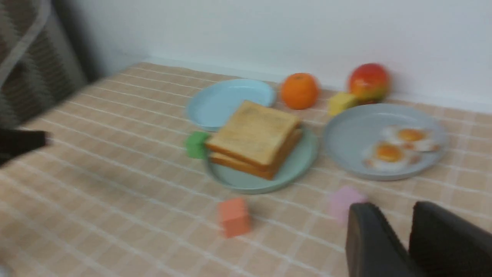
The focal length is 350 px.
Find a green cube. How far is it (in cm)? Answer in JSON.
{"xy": [195, 141], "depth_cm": 60.9}
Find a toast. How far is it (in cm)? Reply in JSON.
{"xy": [258, 127], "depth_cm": 57.9}
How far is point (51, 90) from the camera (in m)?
1.09
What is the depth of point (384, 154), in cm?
53.5
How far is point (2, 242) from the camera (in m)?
0.53
